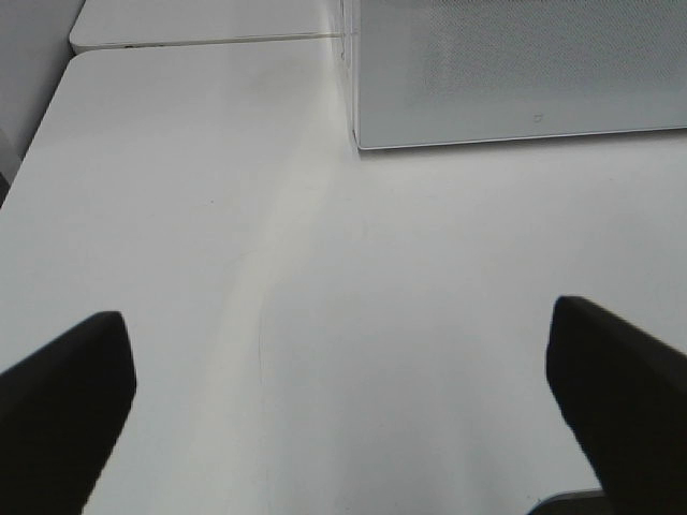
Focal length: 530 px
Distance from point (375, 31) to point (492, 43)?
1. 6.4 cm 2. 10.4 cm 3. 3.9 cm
2. 10.4 cm
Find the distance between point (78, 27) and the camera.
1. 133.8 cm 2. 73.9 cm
2. 73.9 cm
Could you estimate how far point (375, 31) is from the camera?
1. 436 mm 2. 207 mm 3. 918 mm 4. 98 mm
1. 436 mm
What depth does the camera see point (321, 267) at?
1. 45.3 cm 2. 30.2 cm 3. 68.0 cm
1. 45.3 cm
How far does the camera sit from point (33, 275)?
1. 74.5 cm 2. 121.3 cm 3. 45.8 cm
3. 45.8 cm
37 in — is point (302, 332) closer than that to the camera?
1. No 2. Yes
2. Yes
